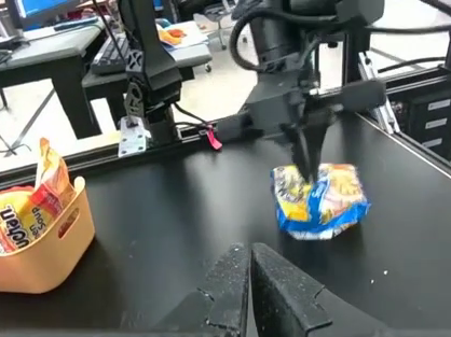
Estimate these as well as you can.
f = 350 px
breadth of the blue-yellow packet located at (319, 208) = 96 mm.
